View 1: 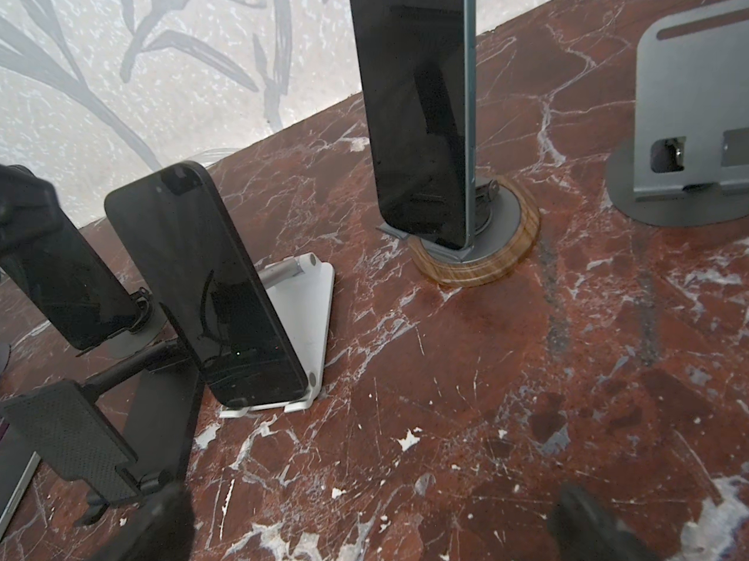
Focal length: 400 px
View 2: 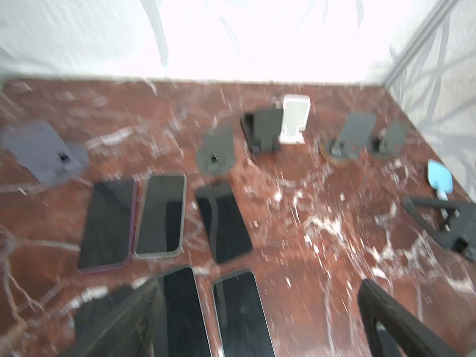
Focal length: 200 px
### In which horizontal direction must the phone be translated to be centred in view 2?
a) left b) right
b

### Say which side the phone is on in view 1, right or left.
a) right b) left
b

